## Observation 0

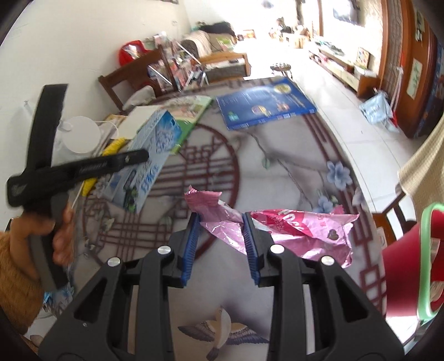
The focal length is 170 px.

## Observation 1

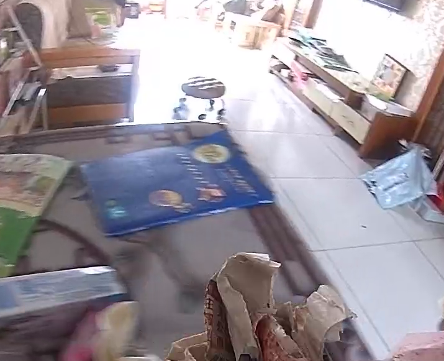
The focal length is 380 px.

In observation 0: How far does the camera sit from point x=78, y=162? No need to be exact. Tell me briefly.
Approximately 105mm.
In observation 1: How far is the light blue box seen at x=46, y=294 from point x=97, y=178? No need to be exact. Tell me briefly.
Looks like 289mm.
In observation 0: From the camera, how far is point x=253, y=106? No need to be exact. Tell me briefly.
That's 441mm.
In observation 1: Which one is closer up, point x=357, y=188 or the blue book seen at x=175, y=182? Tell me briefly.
The blue book seen at x=175, y=182 is nearer the lens.
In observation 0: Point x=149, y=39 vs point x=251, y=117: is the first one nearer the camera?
no
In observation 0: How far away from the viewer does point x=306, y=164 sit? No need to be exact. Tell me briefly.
Estimated at 304mm.
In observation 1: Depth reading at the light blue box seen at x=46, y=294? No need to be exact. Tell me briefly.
It's about 281mm away.
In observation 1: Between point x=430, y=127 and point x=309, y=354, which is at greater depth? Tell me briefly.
Point x=430, y=127 is farther.
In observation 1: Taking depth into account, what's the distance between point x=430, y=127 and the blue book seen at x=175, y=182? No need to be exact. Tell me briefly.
~2340mm
